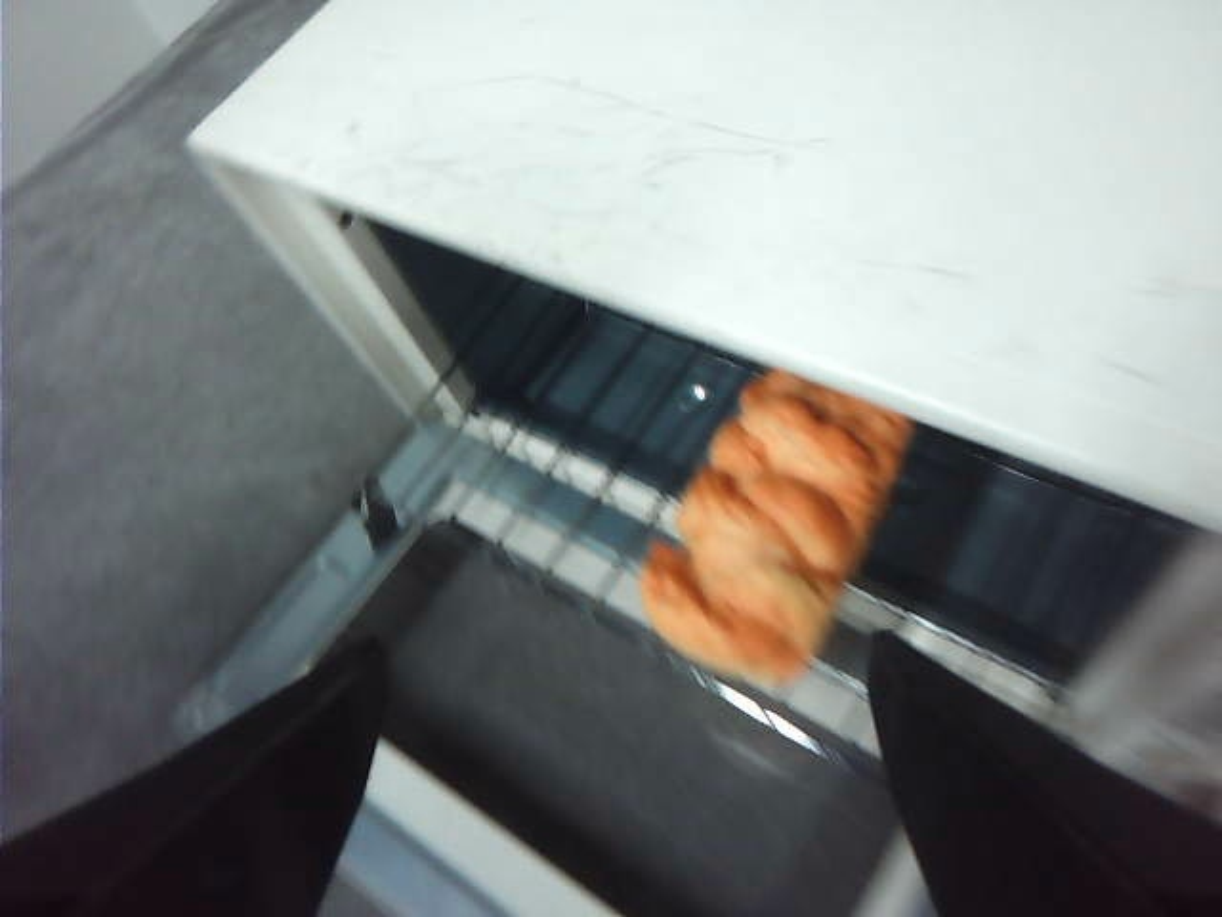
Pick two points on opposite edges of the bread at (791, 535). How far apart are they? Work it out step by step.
Real size ≈ 5.4 cm
Edges: (687, 490), (855, 563)
Apparent size = sqrt((855 - 687)^2 + (563 - 490)^2) = 183 px
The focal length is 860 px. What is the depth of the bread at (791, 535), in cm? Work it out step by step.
Distance from the camera = focal length * real size / apparent size = 860 * 5.4 / 183 = 25.4 cm
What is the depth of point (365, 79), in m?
0.261
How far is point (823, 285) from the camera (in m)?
0.181
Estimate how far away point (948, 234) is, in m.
0.179
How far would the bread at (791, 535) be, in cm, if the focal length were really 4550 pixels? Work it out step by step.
Distance from the camera = focal length * real size / apparent size = 4550 * 5.4 / 183 = 134.3 cm
